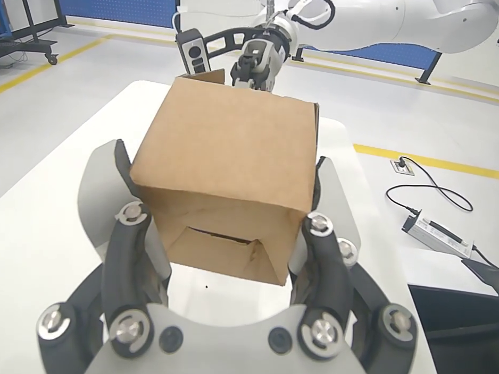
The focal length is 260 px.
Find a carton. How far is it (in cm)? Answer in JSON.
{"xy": [227, 151], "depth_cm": 11.3}
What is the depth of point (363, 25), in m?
0.359
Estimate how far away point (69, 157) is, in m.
0.444
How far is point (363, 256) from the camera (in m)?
0.371
